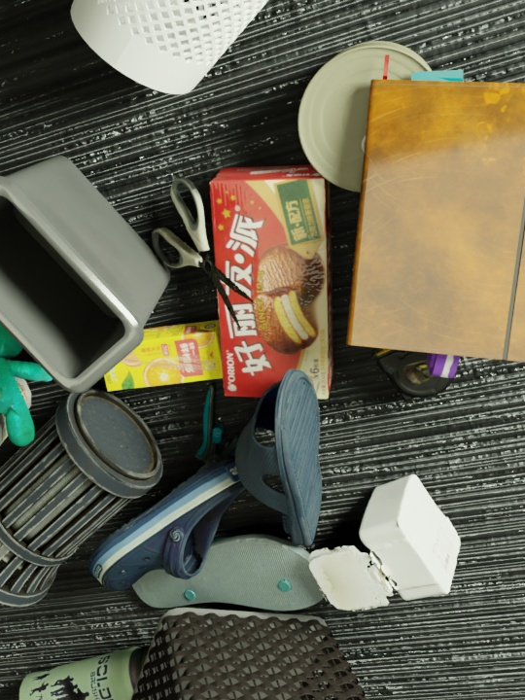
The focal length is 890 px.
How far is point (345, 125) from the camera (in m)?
0.782
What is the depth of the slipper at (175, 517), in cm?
102.7
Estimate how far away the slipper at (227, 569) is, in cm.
108.6
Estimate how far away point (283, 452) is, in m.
0.900
